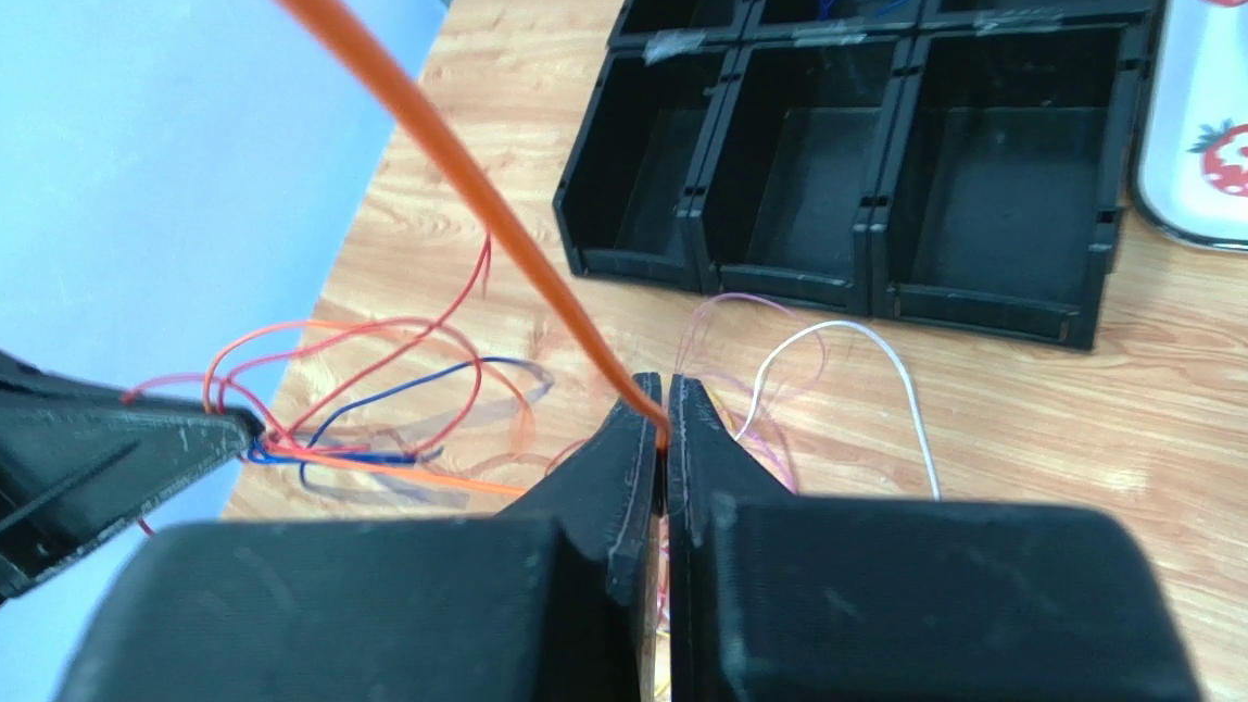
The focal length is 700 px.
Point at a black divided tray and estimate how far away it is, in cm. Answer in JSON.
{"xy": [768, 133], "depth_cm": 53.0}
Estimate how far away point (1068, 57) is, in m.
0.409
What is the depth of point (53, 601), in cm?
67.2
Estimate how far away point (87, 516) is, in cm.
25.1
